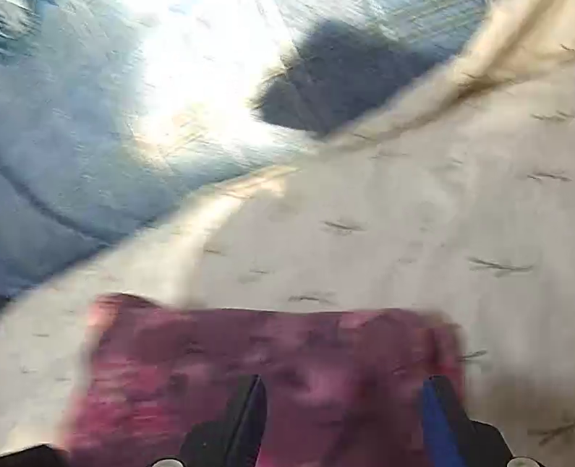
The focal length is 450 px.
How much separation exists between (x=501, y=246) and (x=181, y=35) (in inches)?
11.58

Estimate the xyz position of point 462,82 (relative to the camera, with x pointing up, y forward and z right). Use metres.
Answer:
(0.099, 0.259, 0.110)

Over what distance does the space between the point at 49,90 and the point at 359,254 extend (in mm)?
368

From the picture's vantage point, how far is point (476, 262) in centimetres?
20.8

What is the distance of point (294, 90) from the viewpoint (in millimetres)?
333

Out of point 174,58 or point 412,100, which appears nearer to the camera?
point 412,100

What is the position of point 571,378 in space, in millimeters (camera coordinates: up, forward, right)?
(-58, 148, 115)

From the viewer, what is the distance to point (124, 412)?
20.9cm

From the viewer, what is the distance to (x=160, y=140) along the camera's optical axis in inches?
15.46

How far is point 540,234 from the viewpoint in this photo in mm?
194

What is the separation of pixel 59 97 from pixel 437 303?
16.13 inches

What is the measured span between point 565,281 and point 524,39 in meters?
0.155

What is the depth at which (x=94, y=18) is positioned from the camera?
13.87 inches

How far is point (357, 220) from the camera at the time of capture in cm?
27.7

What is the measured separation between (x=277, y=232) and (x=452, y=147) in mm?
133

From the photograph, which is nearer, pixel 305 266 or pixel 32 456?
pixel 32 456

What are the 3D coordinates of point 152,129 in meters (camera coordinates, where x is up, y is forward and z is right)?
(0.097, 0.390, -0.125)

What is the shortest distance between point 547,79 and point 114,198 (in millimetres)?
403

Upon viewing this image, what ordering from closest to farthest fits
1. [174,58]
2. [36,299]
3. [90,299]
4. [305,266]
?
[305,266] < [174,58] < [90,299] < [36,299]

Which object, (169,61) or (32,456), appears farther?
(169,61)

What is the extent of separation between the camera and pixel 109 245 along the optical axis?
1.548 ft

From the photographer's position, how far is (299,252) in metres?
0.290

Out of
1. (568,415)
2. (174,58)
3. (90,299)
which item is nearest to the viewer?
(568,415)
